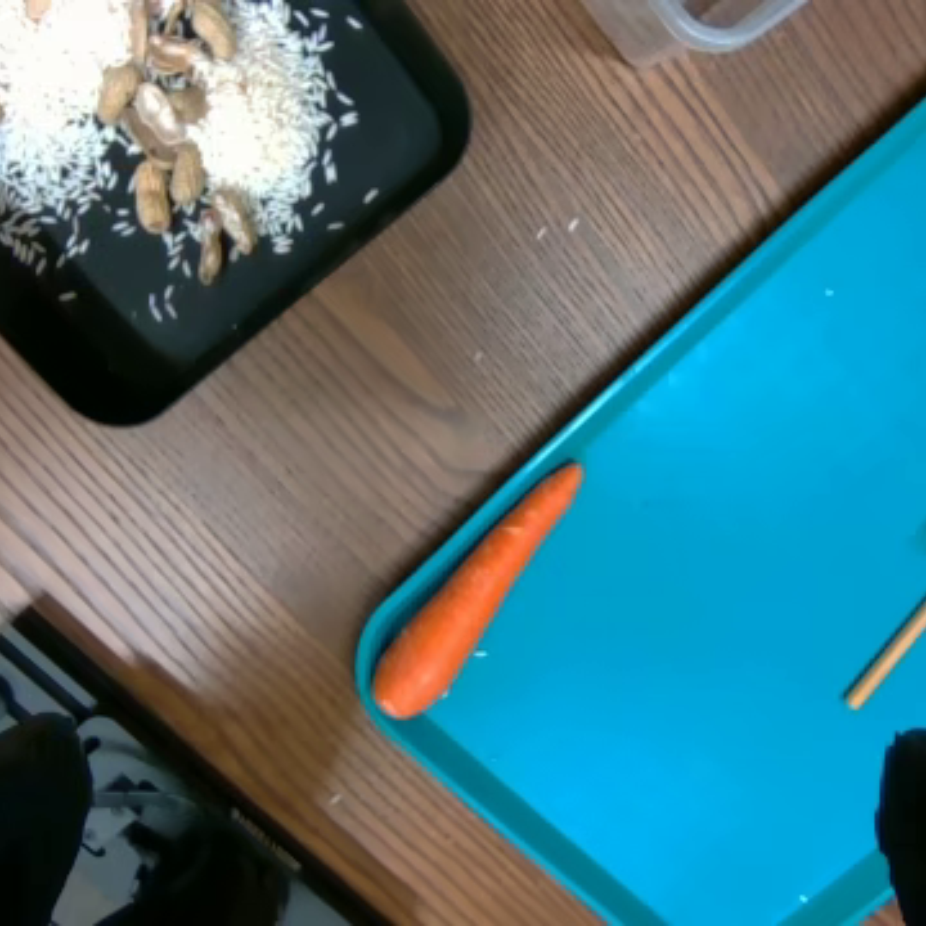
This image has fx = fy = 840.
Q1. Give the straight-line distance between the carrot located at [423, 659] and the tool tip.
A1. Approximately 270mm.

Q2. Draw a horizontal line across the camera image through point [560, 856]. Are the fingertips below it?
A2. No.

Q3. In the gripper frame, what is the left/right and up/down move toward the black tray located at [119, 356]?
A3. Shift 151mm to the left and 38mm down.

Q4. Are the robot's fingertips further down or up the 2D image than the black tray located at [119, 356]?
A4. The robot's fingertips are further down in the 2D image.

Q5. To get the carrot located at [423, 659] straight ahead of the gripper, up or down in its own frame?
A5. Shift down.

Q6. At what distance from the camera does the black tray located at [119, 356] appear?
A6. Somewhere near 342mm.

